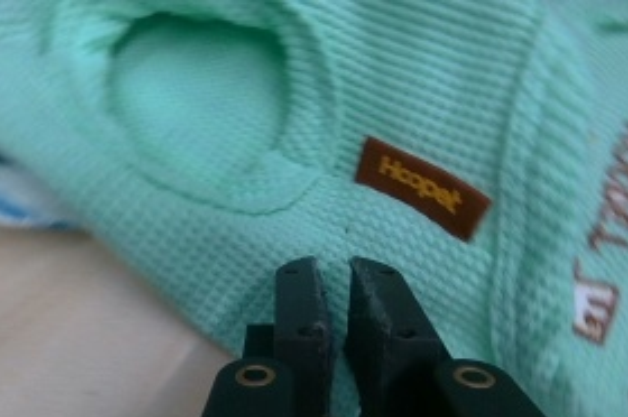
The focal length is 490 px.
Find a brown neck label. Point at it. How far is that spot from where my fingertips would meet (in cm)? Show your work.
Where the fingertips would meet: at (333, 301), depth: about 11.4 cm
Brown neck label: at (395, 173), depth: about 10.5 cm
Ahead = object depth - fingertip depth = 10.5 - 11.4 = -0.9 cm
Right of the fingertips: about 1.3 cm
Down from the fingertips: about -2.8 cm
Total distance = sqrt(ahead^2 + right^2 + down^2) = sqrt((-0.9)^2 + 1.3^2 + (-2.8)^2) = 3.2 cm
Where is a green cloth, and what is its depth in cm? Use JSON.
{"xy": [187, 110], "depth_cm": 11.3}
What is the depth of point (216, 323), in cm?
9.5
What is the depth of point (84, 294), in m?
0.115
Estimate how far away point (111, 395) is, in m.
0.108
